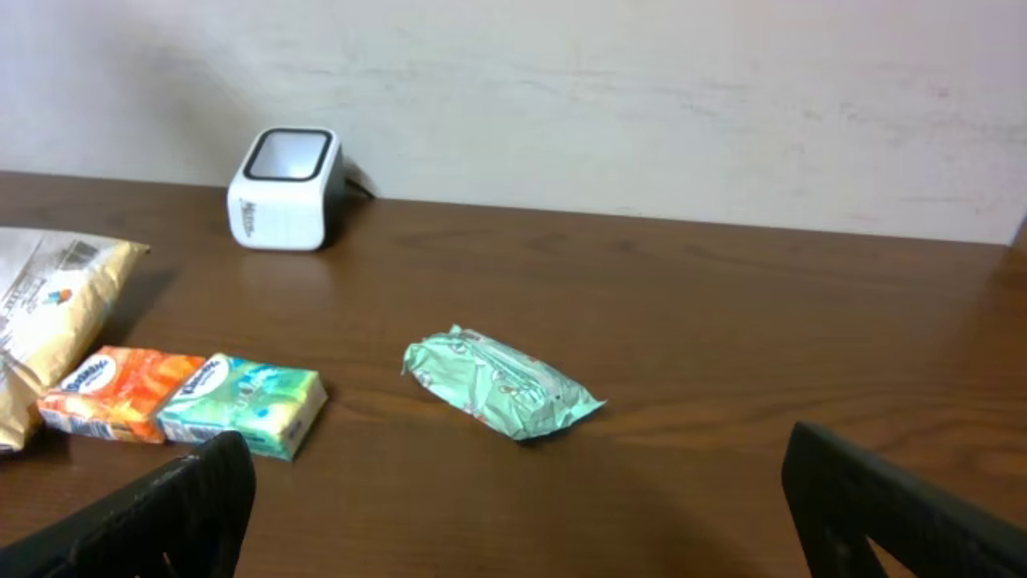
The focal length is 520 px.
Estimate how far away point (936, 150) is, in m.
0.532
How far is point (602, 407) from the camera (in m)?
0.336
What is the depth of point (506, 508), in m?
0.270
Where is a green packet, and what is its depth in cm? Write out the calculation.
Location: (493, 382)
Opposite edges: (422, 341), (571, 425)
Apparent size = sqrt((571 - 422)^2 + (425 - 341)^2) = 171 px
Real size: about 10.5 cm
Distance = focal length * real size / apparent size = 520 * 10.5 / 171 = 31.9 cm
